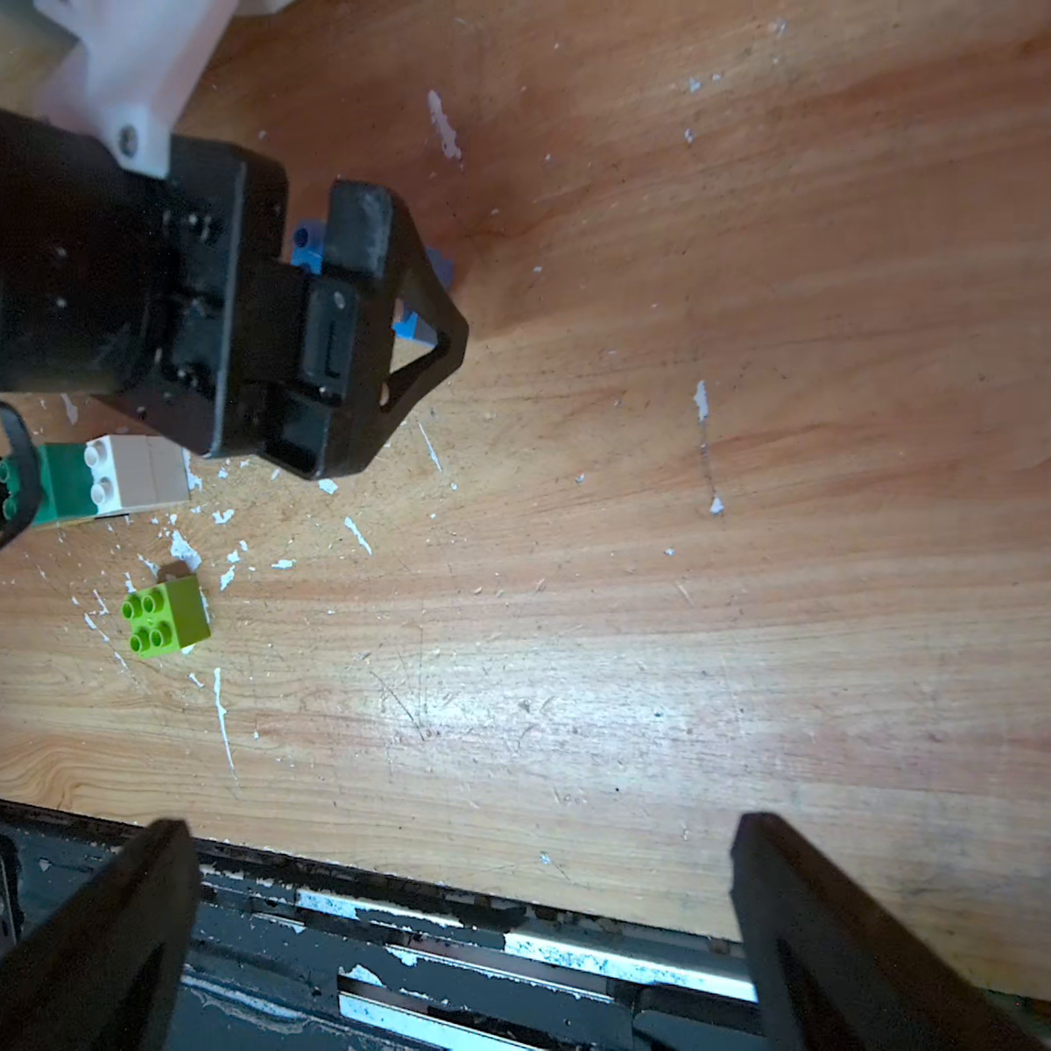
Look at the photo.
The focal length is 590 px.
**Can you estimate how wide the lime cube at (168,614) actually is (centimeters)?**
~3.8 cm.

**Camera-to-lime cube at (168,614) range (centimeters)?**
~29.1 cm.

